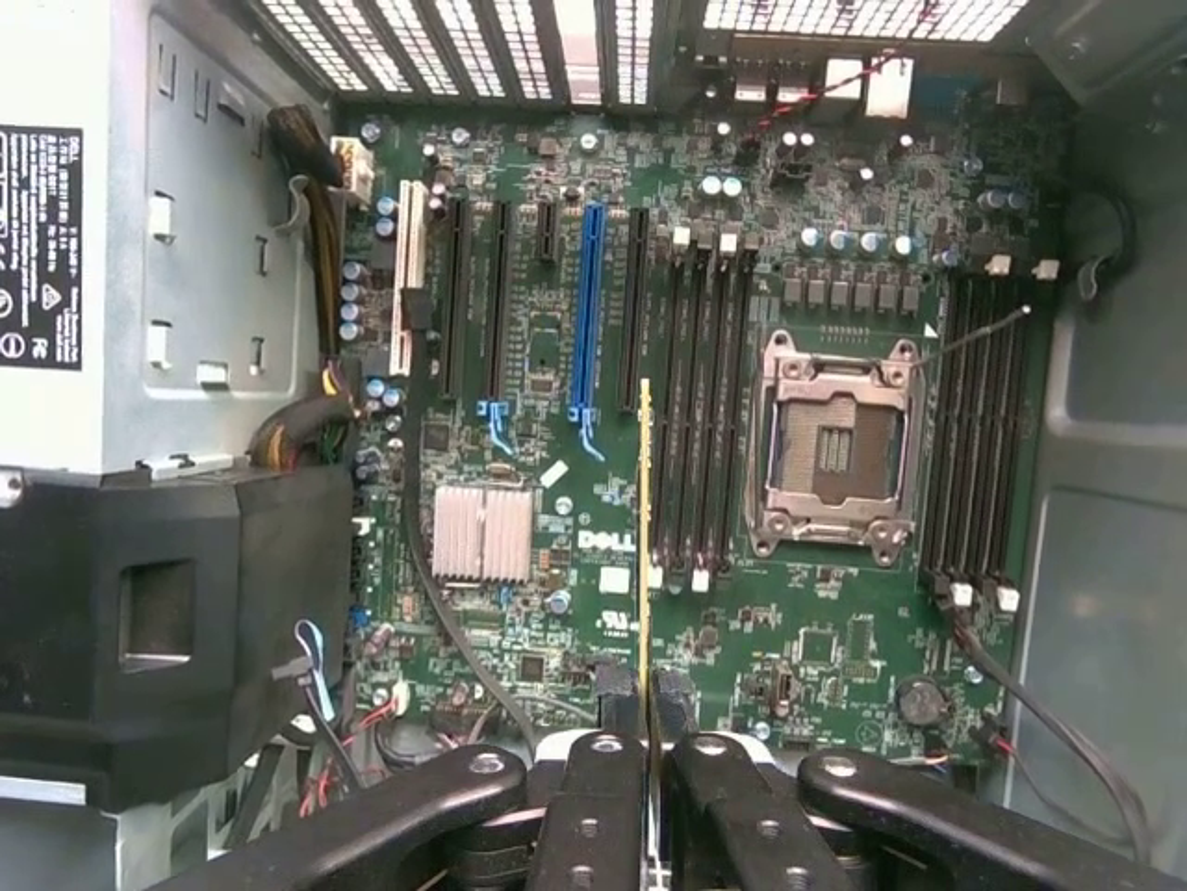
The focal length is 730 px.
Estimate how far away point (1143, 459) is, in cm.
26.5
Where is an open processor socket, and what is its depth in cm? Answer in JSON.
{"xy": [831, 448], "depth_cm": 32.9}
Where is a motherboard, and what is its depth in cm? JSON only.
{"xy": [557, 613], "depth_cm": 33.7}
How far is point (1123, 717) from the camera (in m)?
0.264
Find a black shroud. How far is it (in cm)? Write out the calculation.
Position in the image: (167, 613)
Edge pixels: (176, 479), (176, 795)
Size in the image = 795 - 479 = 316 px
Real size ~ 10.0 cm
Depth = focal length * real size / size in the image = 730 * 10.0 / 316 = 23.1 cm
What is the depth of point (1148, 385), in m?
0.268
